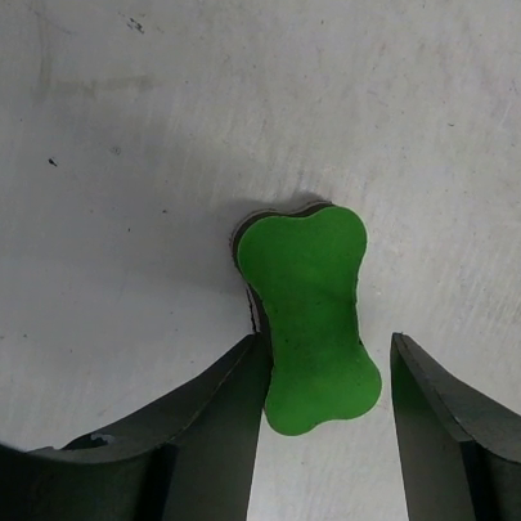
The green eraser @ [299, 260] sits three centimetres from the gripper's fingertips.
